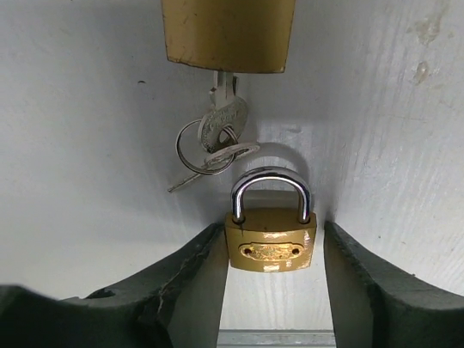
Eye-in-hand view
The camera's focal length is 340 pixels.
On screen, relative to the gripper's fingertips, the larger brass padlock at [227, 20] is higher.
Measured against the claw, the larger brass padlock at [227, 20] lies left.
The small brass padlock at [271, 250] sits 0.016 meters from the gripper's fingertips.
